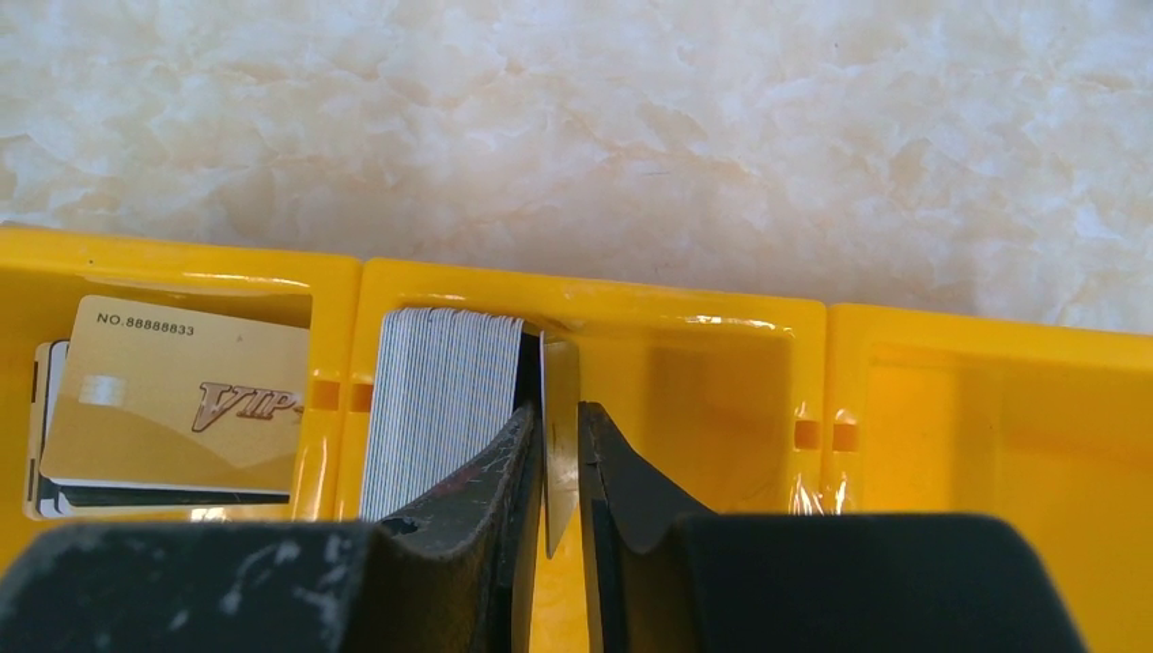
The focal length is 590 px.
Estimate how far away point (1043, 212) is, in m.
0.240
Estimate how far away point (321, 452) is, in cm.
14.0
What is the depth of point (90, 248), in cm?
14.4
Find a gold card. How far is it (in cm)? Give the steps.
Location: (181, 391)
Endpoints: (163, 489), (191, 310)
Size in pixels = √((191 - 163)² + (489 - 310)²) = 181 px
Real size ≈ 5.5 cm
Depth = focal length × real size / size in pixels = 590 × 5.5 / 181 = 17.9 cm
